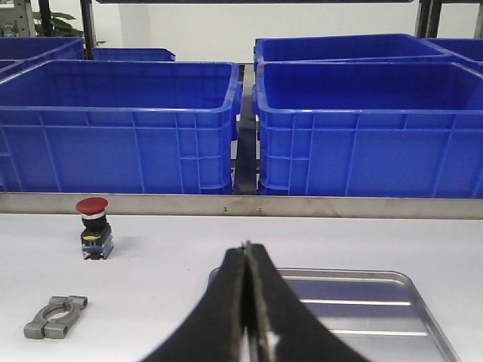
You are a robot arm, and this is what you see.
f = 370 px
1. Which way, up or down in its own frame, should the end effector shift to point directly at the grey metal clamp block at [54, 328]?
Move the gripper down.
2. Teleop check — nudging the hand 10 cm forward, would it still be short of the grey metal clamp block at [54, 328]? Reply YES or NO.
YES
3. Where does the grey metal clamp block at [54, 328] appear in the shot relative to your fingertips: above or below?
In the shot, the grey metal clamp block at [54, 328] is below the fingertips.
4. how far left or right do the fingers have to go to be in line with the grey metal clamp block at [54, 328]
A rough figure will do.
7 in to the left, more or less.
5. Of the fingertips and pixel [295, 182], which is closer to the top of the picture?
Pixel [295, 182] is closer to the top edge than the fingertips.
